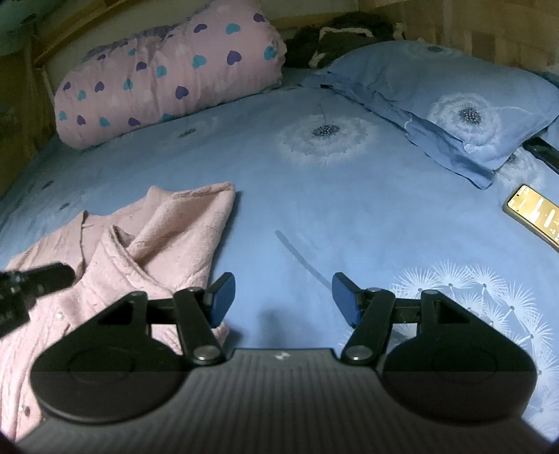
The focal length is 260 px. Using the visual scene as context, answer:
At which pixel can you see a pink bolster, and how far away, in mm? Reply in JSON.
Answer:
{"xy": [168, 73], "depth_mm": 607}

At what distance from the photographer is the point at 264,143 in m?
0.42

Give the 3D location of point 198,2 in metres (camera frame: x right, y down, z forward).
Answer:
(-0.398, -1.010, 0.849)

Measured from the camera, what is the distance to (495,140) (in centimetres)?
23.4

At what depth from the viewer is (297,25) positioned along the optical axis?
100.1 cm

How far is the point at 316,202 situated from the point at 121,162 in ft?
1.72

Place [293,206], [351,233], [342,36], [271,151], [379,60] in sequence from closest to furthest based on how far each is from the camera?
[351,233] < [293,206] < [271,151] < [379,60] < [342,36]

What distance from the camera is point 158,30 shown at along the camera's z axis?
665 millimetres

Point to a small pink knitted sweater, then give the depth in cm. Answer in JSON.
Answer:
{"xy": [168, 241], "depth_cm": 25.8}

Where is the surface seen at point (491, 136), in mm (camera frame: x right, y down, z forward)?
(261, -104, 237)

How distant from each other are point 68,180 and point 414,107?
0.89m

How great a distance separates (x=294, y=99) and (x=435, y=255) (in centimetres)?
52.8

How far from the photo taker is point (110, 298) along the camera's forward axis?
7.67 inches

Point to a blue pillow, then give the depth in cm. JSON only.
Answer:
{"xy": [454, 101], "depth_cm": 28.8}

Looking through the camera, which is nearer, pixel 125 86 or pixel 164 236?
pixel 164 236

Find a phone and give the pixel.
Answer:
[535,213]

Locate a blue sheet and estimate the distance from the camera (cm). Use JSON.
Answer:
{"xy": [314, 196], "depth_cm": 28.6}

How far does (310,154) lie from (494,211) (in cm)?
25.4

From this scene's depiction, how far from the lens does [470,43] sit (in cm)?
43.7

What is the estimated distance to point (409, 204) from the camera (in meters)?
0.24

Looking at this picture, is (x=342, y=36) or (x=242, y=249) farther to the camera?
(x=342, y=36)

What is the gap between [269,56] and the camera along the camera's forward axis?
2.060 feet
